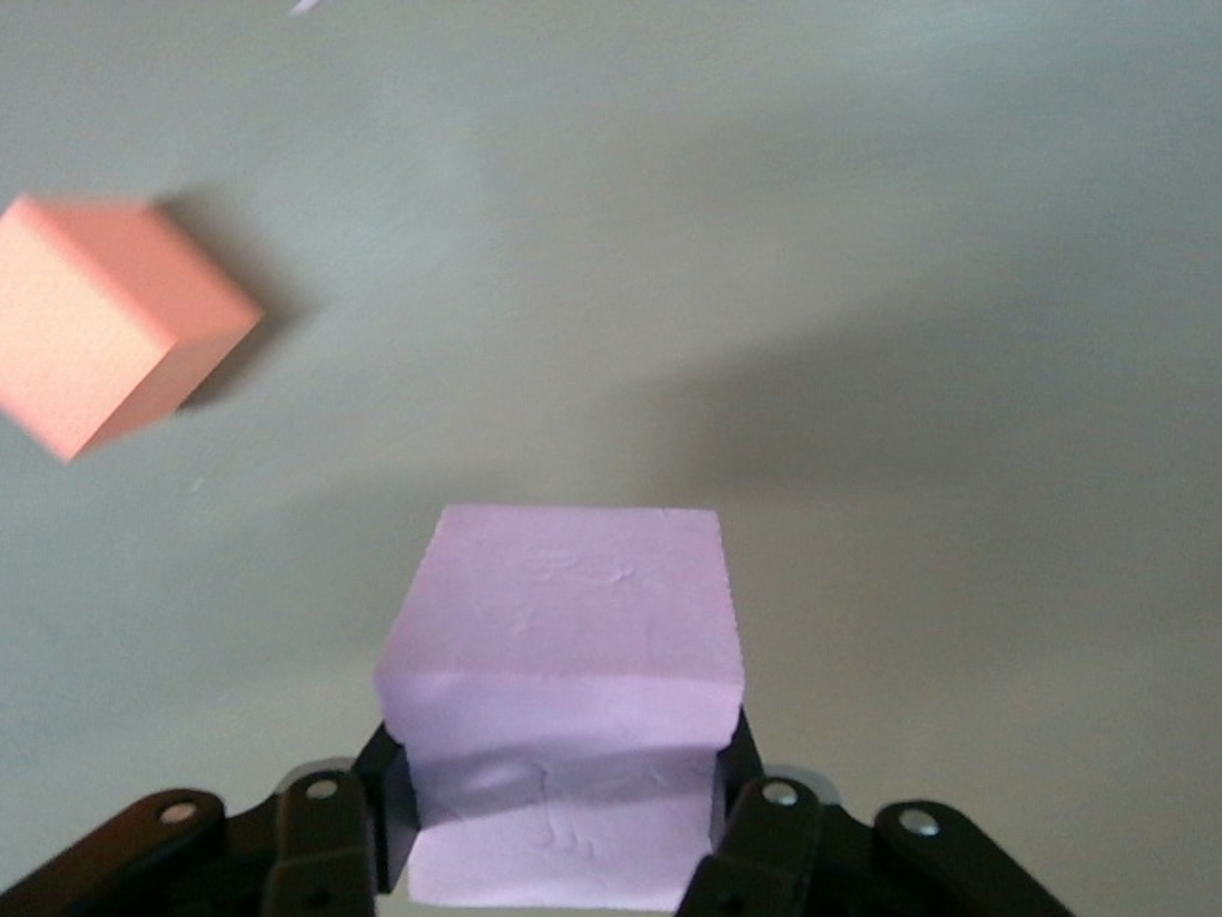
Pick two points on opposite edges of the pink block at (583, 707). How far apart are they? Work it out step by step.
Actual span: about 6.1 cm
Edge pixels: (382, 704), (737, 710)
Span in pixels = sqrt((737 - 382)^2 + (710 - 704)^2) = 355 px
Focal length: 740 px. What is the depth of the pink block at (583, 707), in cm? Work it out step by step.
Depth = focal length * actual span / span in pixels = 740 * 6.1 / 355 = 12.7 cm
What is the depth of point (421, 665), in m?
0.125
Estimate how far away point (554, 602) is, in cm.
14.0
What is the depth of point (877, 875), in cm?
10.3
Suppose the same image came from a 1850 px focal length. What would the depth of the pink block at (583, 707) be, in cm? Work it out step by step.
Depth = focal length * actual span / span in pixels = 1850 * 6.1 / 355 = 31.8 cm
